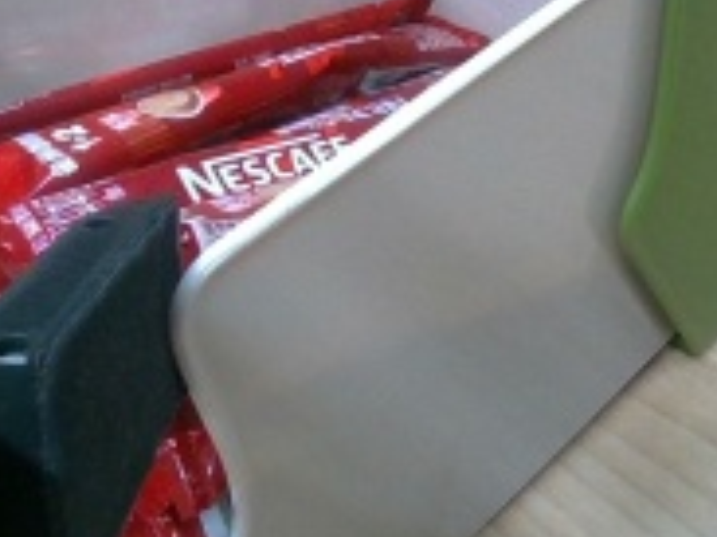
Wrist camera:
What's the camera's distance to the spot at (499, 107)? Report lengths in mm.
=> approx. 113 mm
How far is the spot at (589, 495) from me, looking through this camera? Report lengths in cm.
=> approx. 18.6 cm
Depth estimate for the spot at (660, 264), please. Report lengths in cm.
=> approx. 15.8 cm
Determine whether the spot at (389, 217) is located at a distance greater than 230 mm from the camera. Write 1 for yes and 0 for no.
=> 0
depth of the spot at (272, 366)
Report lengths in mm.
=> approx. 95 mm
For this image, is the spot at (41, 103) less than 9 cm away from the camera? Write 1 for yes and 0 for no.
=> 0
